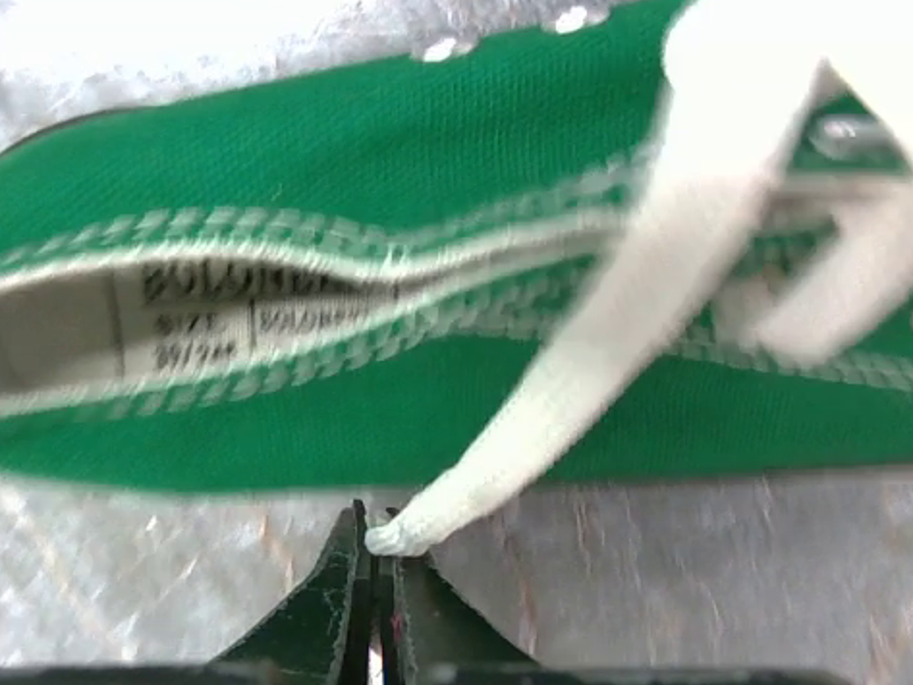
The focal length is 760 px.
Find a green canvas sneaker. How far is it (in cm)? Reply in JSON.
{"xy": [682, 224], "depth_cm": 8.0}
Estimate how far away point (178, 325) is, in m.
0.107
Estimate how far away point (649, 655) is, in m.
0.169
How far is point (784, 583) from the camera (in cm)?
16.2
